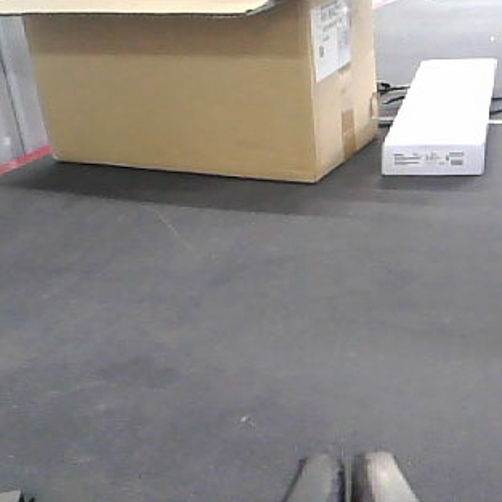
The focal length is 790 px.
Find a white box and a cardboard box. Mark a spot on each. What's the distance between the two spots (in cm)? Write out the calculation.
White box: pixel (440, 124), depth ≈ 114.9 cm
Cardboard box: pixel (241, 84), depth ≈ 106.1 cm
Gap in the image plane ≈ 27.7 cm
Depth gap = 114.9 - 106.1 = 8.8 cm
Total distance = √(gap in the image plane² + depth gap²) = √(27.7² + 8.8²) = 29.1 cm
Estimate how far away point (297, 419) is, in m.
0.610
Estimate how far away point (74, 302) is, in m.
0.813
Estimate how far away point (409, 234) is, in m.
0.920
